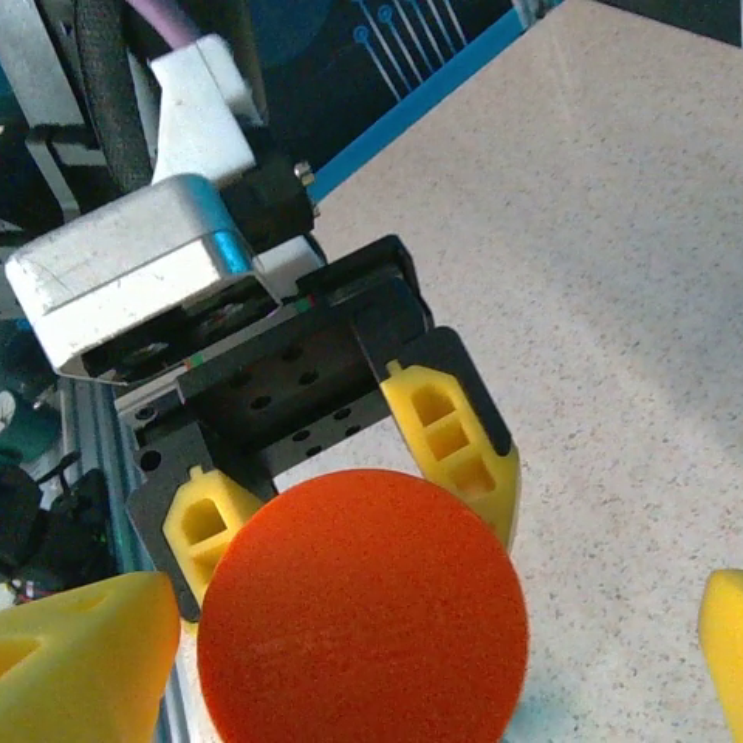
### In which direction and by how much should the end effector translate sideways to align with the orange cap?
Around 0.010 m to the left.

### For this image, determine the depth of the orange cap.
About 0.088 m.

